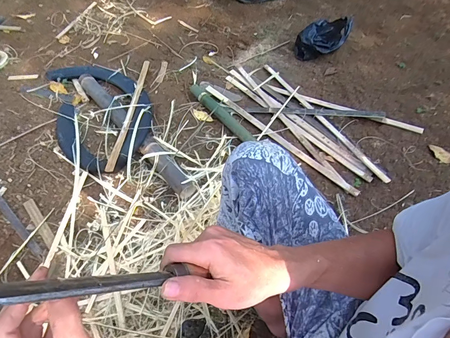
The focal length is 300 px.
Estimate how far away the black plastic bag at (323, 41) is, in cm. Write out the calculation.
Edge pixels: (294, 47), (352, 26)
True size ≈ 27.4 cm
Apparent size = √((352 − 294)² + (47 − 26)²) = 62 px
Depth = focal length × true size ÷ apparent size = 300 × 27.4 ÷ 62 = 132.6 cm
